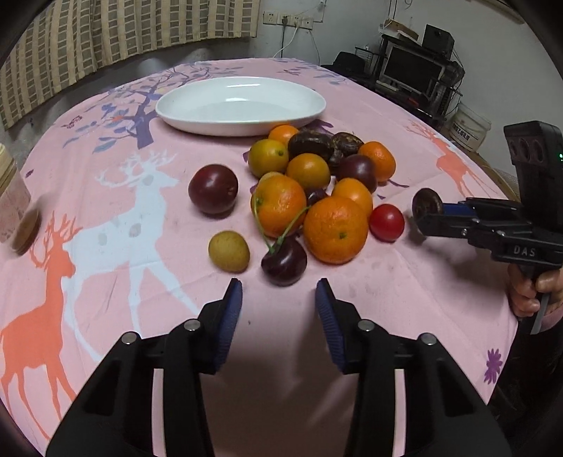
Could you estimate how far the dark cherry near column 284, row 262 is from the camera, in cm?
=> approximately 12.6 cm
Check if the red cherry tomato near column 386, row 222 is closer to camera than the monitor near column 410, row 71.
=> yep
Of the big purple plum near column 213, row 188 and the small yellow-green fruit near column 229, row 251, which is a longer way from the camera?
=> the big purple plum
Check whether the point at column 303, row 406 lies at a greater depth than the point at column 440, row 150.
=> nope
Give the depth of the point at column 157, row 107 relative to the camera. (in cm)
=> approximately 22.7 cm
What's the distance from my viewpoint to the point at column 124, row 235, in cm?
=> approximately 14.7 cm
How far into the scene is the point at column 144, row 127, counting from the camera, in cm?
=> approximately 25.6 cm
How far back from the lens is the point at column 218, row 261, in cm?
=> approximately 13.0 cm
